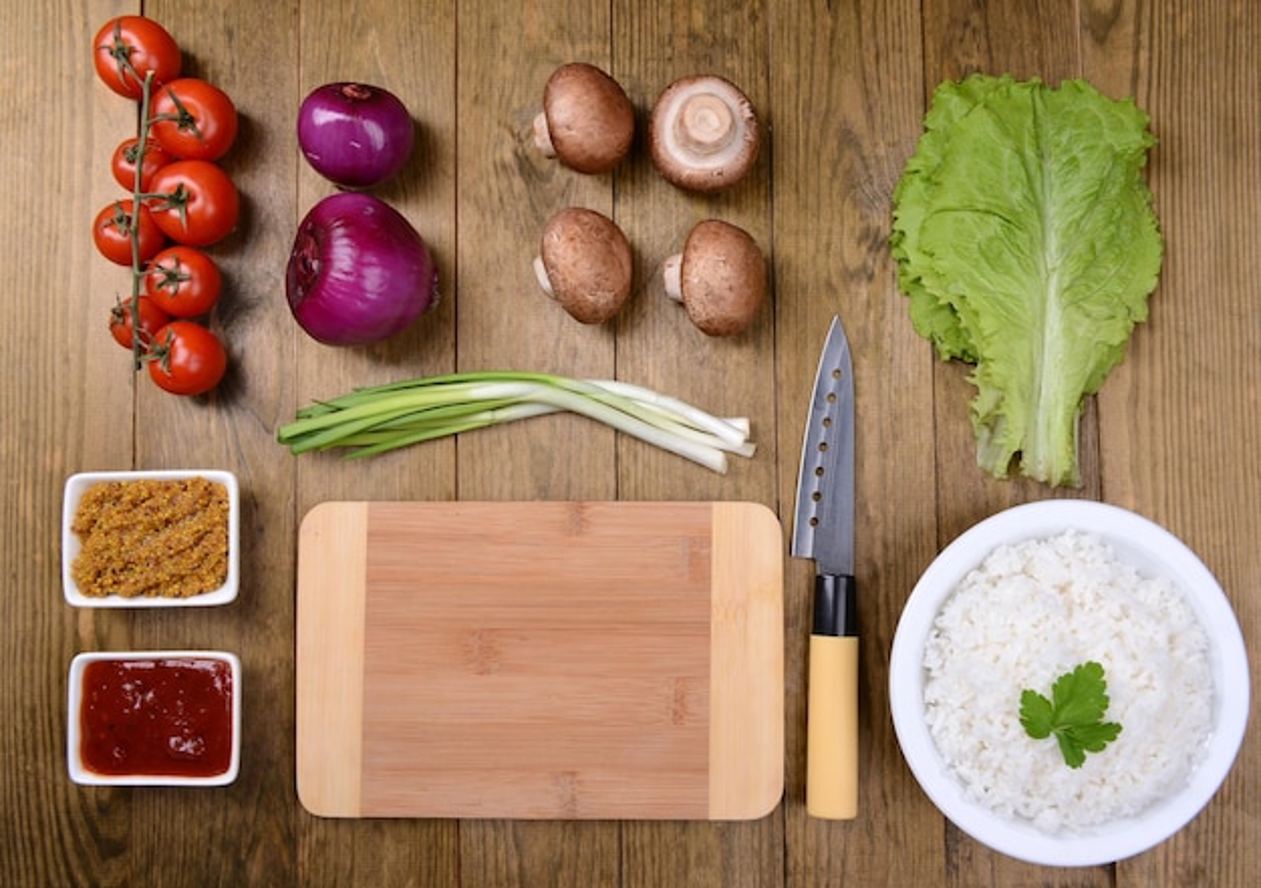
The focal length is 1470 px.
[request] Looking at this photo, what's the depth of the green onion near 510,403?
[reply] 76.8 centimetres
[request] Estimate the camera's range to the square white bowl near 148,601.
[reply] 73.9 centimetres
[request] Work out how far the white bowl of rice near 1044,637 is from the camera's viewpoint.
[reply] 68.1 centimetres
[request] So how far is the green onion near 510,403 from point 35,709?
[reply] 30.0 centimetres
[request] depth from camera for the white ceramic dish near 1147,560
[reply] 69.6 centimetres
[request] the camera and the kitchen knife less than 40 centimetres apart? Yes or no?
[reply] no
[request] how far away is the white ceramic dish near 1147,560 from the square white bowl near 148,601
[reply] 49.1 centimetres
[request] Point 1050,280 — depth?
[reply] 74.2 centimetres
